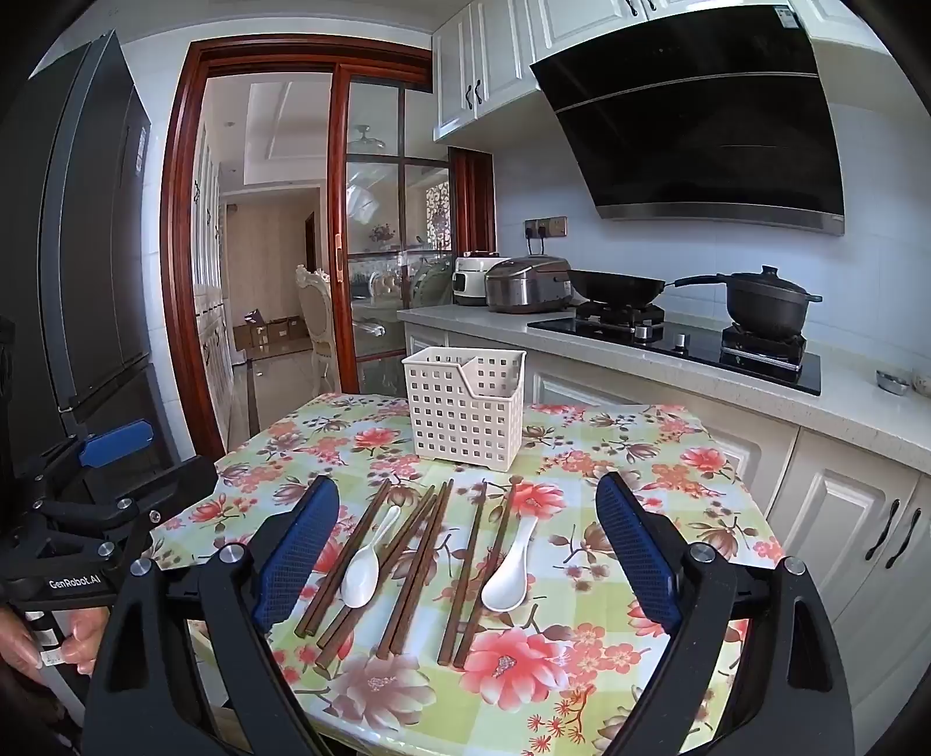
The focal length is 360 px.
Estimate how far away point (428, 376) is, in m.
0.464
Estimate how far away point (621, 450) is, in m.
0.507
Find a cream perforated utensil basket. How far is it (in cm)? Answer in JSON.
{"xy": [464, 395], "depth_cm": 45.3}
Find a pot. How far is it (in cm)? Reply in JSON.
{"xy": [764, 303], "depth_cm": 56.7}
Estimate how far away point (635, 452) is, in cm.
49.8
